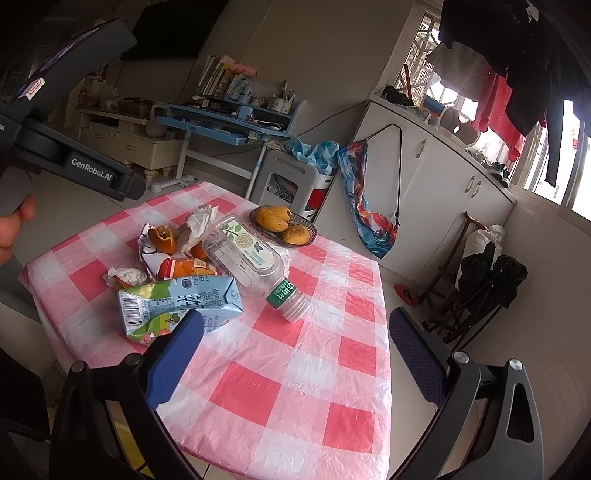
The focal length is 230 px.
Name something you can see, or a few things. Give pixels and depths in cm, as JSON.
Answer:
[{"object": "checkered table", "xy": [295, 399], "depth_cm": 19.4}]

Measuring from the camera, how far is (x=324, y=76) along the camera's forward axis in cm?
116.5

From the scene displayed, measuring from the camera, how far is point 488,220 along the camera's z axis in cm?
107.6

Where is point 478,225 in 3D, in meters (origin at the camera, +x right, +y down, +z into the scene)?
(1.137, -0.141, 1.063)

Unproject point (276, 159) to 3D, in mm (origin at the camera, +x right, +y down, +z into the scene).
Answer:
(-108, -510, 1232)

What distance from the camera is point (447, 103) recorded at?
120.0 centimetres

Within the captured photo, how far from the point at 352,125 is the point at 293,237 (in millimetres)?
1191

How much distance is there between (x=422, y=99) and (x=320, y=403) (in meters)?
1.879

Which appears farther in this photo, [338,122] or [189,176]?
[189,176]

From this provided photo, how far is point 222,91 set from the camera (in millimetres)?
1218

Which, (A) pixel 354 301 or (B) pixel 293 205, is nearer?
(A) pixel 354 301

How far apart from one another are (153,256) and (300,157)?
3.491 feet

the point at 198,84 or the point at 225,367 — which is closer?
the point at 225,367

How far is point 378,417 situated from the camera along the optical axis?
0.192 metres

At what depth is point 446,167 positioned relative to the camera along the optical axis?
3.420 feet

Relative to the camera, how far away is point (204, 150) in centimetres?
147.4

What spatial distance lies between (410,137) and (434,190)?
1.120 ft

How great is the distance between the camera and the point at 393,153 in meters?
1.092
